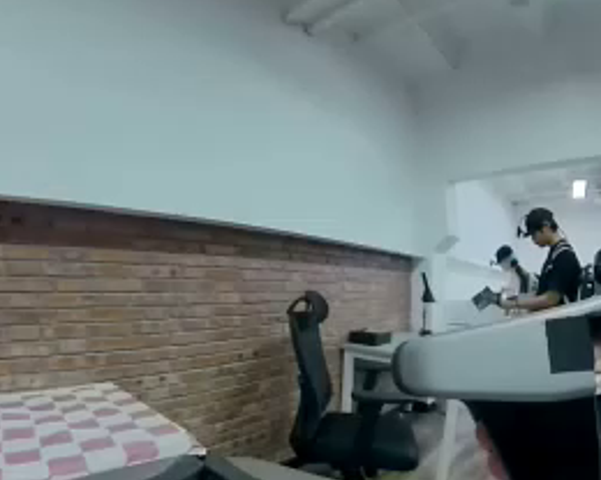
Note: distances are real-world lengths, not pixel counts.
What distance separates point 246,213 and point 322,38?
4.968 feet

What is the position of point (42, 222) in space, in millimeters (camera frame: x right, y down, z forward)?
(-894, -86, 1015)

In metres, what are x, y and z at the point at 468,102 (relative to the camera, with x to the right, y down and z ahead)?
(1.485, -1.191, 3.034)

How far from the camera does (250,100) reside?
170.9cm

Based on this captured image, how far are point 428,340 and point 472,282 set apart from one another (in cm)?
429.5

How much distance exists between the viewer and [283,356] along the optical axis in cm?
187.7

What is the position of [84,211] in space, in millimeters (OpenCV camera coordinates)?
(-794, -128, 1141)

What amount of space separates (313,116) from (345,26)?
1.071 meters

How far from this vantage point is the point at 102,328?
1.139m

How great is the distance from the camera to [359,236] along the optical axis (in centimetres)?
232.7

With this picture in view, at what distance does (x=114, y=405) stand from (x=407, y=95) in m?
3.441

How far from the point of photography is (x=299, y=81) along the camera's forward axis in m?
2.041

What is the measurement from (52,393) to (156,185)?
86.4 centimetres

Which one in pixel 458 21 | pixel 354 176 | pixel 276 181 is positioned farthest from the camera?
pixel 458 21

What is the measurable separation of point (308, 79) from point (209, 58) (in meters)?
0.748

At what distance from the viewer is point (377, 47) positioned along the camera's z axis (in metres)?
2.879

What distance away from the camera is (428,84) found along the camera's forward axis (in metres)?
3.273

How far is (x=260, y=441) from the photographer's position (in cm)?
168.4

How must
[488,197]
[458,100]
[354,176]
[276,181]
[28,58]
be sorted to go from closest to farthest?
[28,58] < [276,181] < [354,176] < [458,100] < [488,197]

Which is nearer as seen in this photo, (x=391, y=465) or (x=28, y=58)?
(x=28, y=58)

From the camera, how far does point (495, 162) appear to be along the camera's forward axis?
9.413ft

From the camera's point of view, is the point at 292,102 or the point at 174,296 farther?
the point at 292,102

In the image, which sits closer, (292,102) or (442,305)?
(292,102)
